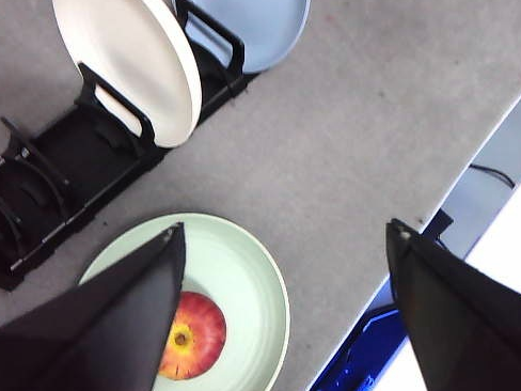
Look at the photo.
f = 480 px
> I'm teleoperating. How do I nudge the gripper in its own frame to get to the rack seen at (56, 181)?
left 0.213 meters, down 0.122 meters, forward 0.293 meters
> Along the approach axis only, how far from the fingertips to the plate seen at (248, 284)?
0.281 meters
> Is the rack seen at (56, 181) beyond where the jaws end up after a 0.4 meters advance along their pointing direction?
no
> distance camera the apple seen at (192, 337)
0.398 meters
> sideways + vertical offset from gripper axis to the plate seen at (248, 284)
left 0.038 meters, down 0.228 meters
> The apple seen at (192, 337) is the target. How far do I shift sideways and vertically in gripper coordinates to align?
left 0.077 meters, down 0.219 meters
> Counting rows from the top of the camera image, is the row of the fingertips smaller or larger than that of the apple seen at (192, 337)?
smaller
